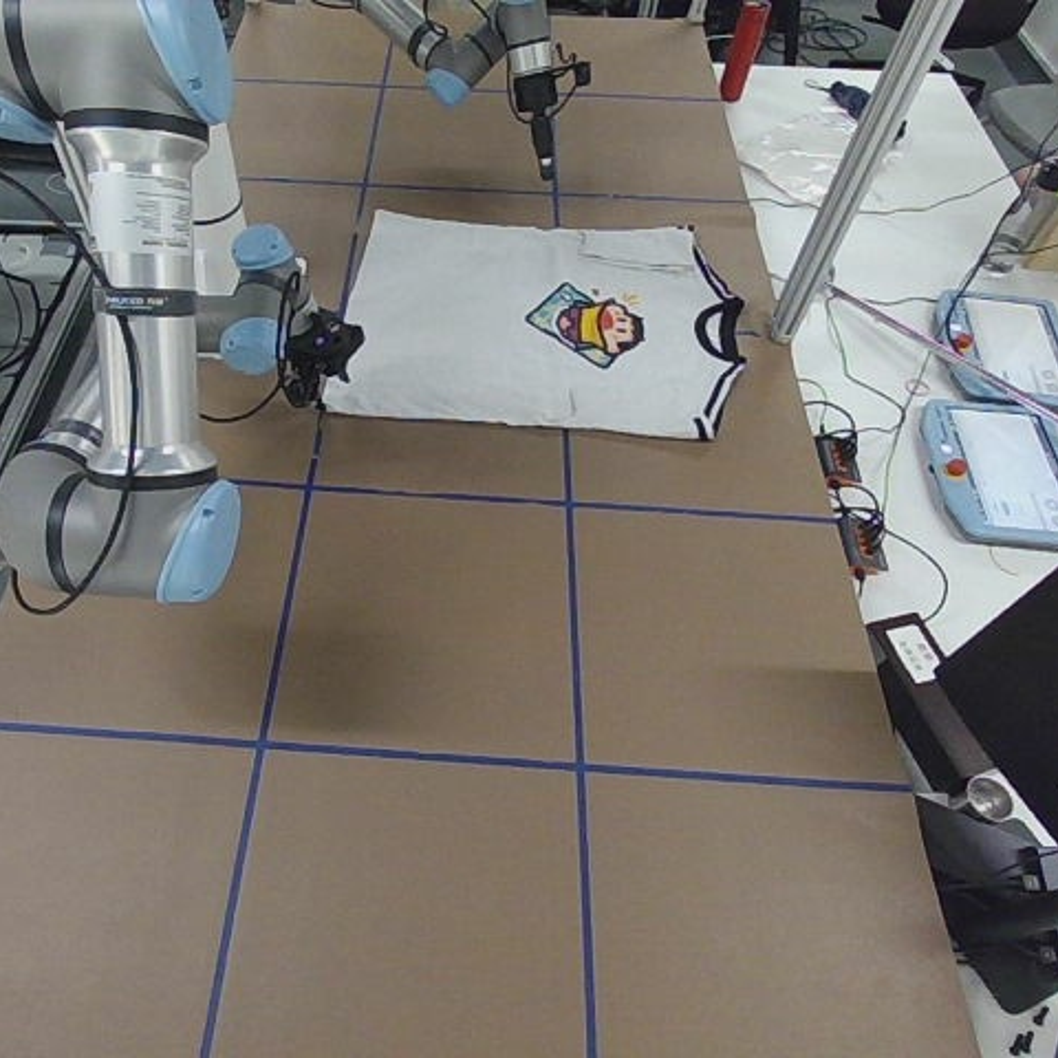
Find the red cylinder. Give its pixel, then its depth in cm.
(750, 34), 197.7 cm
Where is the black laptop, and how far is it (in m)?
(1037, 693), 0.877 m
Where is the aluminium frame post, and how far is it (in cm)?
(920, 38), 101.6 cm
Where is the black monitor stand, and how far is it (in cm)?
(1028, 915), 87.6 cm
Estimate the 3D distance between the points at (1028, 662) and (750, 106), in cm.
172.2
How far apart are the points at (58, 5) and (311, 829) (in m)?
0.84
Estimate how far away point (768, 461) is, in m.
1.28
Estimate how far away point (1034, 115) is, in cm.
266.0
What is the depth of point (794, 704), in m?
1.05
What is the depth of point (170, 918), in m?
0.91
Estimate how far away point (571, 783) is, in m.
0.99
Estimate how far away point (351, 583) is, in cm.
115.7
